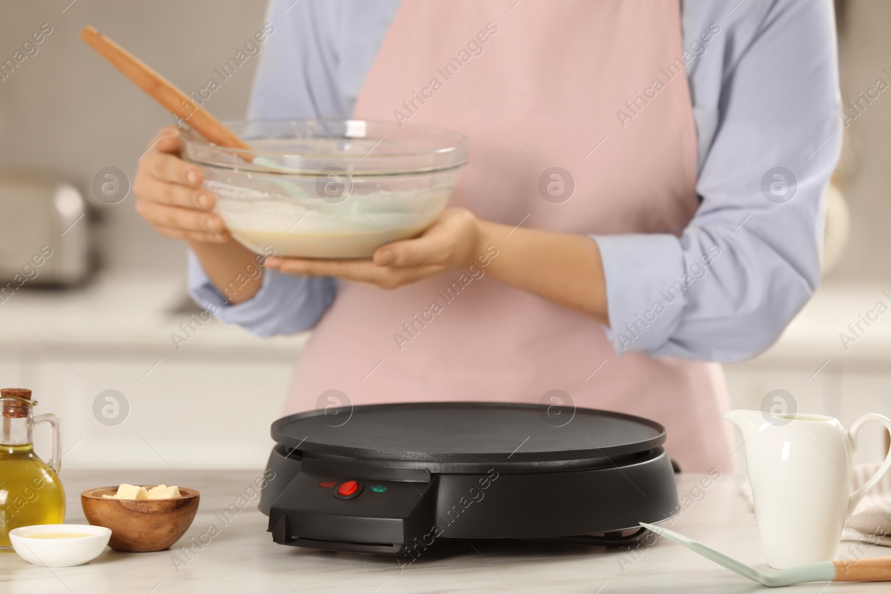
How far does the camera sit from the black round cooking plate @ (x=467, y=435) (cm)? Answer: 113.7 cm
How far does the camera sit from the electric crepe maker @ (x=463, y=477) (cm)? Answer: 102.8 cm
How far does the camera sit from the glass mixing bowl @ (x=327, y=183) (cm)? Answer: 120.1 cm
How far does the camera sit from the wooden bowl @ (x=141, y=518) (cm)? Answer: 104.2 cm
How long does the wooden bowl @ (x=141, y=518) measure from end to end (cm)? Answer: 8.4 cm
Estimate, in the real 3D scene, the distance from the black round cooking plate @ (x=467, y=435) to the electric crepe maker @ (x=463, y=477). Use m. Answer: 0.111 m
